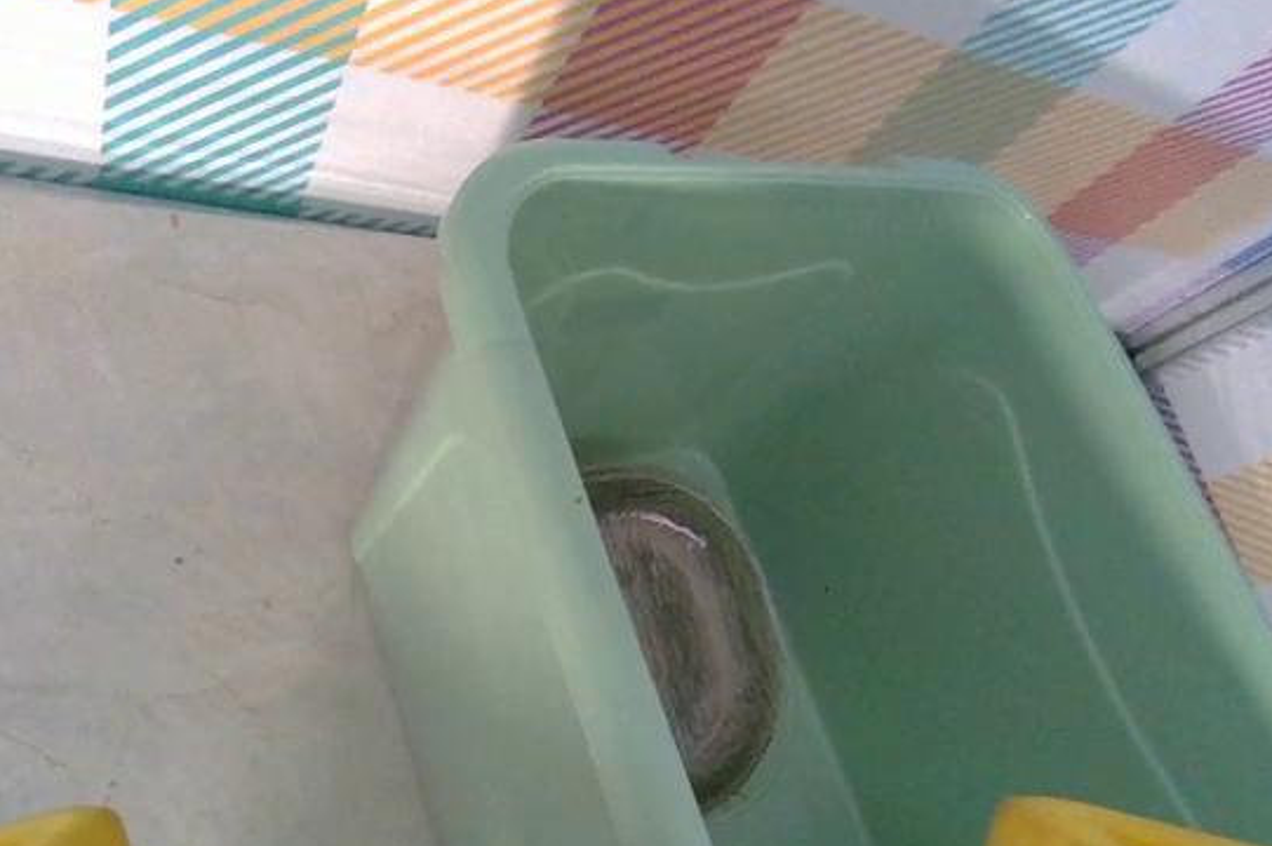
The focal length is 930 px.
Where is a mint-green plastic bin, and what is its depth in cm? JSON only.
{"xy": [868, 358], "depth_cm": 38.6}
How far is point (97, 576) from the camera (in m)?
0.330
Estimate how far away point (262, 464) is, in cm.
37.4
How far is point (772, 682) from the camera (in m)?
0.398
